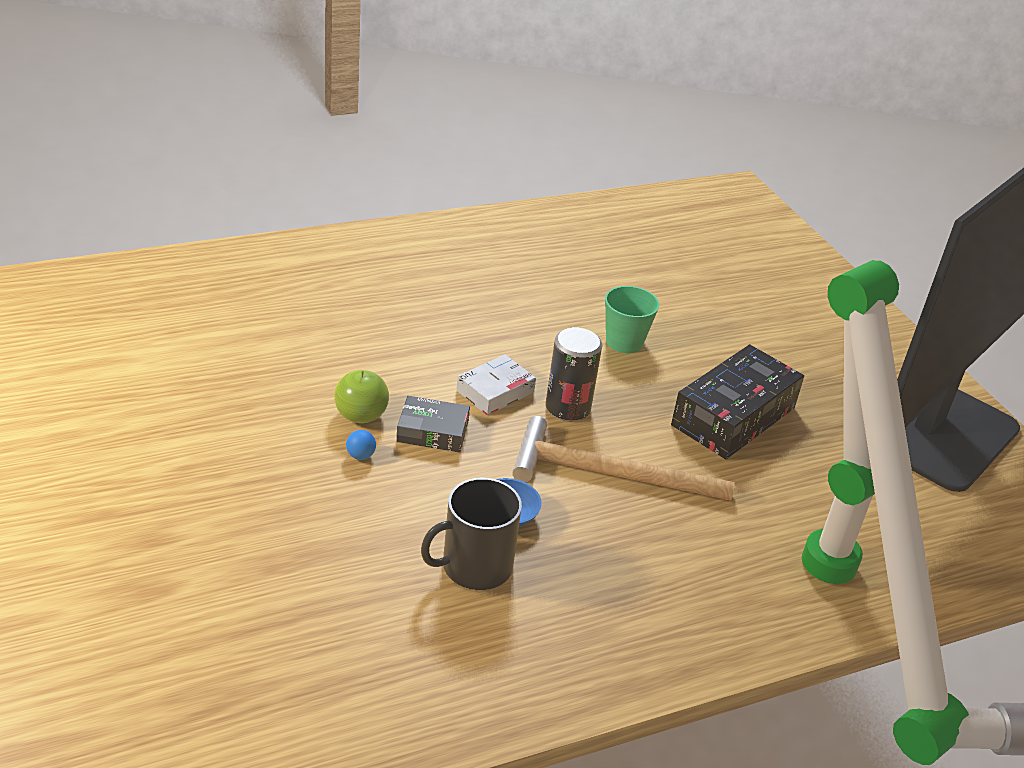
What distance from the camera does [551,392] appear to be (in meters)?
1.766

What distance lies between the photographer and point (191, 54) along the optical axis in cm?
459.1

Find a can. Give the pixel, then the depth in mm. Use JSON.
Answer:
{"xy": [573, 374], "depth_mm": 1725}

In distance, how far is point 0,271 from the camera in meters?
1.932

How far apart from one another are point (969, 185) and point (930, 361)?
3073 millimetres

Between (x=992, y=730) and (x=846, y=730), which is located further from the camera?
(x=846, y=730)

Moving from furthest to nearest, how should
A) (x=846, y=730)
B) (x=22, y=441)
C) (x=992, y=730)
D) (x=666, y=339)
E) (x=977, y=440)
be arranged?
(x=846, y=730) > (x=666, y=339) > (x=977, y=440) > (x=22, y=441) > (x=992, y=730)

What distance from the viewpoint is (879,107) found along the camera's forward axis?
4.760 meters

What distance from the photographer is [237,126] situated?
4196 millimetres

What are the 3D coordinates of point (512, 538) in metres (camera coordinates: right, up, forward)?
(0.001, -0.183, 1.487)

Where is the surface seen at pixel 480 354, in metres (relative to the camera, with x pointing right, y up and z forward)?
(-0.047, 0.044, 1.884)

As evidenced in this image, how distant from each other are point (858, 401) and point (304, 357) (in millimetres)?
805

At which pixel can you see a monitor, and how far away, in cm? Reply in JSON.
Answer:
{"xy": [959, 336], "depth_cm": 162.6}

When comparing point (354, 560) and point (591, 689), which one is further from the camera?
point (354, 560)

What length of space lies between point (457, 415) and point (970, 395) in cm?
79.1

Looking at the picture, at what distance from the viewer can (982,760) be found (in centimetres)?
246.3

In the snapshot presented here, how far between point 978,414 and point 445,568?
86.5cm

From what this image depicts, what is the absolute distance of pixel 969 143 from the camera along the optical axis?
182.56 inches

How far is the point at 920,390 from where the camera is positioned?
5.257 ft
